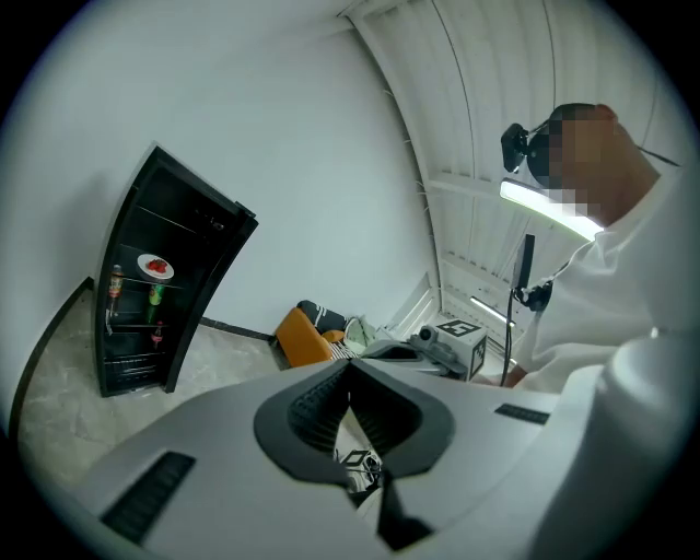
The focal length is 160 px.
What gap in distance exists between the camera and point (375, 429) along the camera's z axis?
7.3cm

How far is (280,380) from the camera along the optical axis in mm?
73

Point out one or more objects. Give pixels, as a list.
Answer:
- plate [144, 263]

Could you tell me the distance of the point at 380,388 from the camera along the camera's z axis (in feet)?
0.251
